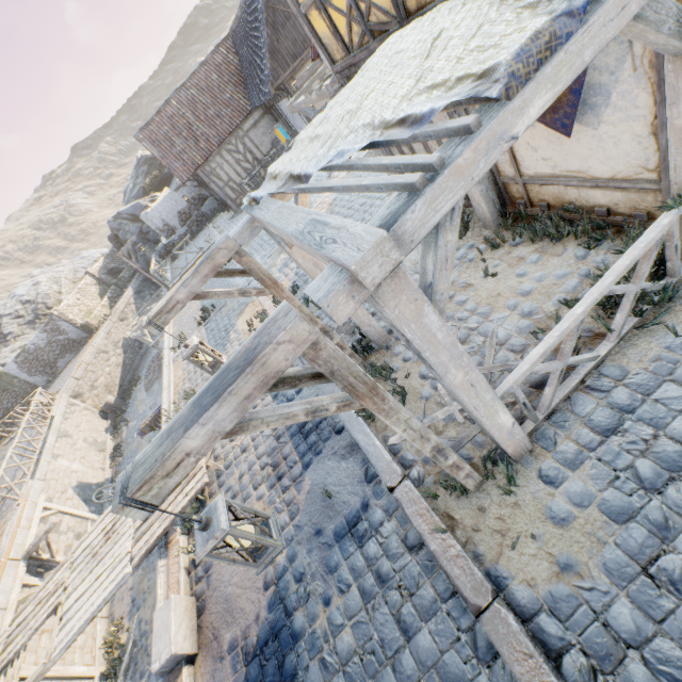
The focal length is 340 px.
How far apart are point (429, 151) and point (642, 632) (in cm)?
661

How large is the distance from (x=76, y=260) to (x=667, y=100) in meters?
50.5

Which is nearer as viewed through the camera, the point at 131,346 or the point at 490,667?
the point at 490,667

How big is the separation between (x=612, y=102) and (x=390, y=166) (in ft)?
9.43

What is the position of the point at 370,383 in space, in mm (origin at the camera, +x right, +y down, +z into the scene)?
(201, 289, 2344)

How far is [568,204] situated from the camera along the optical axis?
4656mm

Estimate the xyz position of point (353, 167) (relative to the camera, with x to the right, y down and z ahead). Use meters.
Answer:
(0.09, -1.33, 2.63)

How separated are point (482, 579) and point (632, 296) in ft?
10.0

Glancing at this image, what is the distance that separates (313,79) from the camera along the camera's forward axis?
879 centimetres

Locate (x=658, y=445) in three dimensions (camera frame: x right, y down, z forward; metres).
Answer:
(2.74, 0.91, 2.95)

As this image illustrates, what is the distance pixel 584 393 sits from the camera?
3.53m

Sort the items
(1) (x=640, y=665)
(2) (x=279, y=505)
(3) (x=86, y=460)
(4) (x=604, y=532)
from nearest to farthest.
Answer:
(1) (x=640, y=665) → (4) (x=604, y=532) → (2) (x=279, y=505) → (3) (x=86, y=460)

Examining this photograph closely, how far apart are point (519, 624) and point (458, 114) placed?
5687 millimetres

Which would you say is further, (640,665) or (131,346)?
(131,346)

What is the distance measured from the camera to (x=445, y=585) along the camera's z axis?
10.9ft

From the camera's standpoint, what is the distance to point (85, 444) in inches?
743

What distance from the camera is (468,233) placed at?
6117 mm

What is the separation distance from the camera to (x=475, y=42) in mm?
2213

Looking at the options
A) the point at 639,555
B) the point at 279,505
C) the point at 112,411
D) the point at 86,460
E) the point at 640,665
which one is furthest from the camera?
the point at 112,411

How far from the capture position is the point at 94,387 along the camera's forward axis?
23516 mm

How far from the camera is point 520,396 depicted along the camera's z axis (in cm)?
324

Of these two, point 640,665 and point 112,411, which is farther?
point 112,411

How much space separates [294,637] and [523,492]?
10.1 ft
